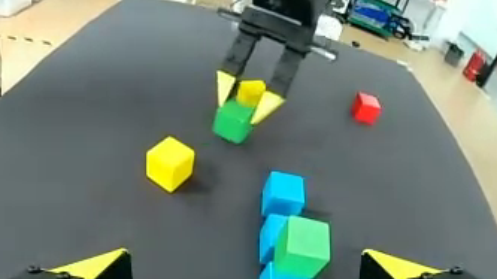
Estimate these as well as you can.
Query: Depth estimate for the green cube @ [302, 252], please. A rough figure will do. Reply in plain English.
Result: Close to 0.19 m.
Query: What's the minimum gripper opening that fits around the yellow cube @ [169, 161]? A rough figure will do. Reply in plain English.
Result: I'd put it at 0.04 m.
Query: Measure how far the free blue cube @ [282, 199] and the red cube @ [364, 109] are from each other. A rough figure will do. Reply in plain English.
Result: Around 0.24 m.
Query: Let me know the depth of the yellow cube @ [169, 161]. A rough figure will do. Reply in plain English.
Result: Estimated at 0.25 m.
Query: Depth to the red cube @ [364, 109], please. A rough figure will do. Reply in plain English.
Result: Close to 0.43 m.
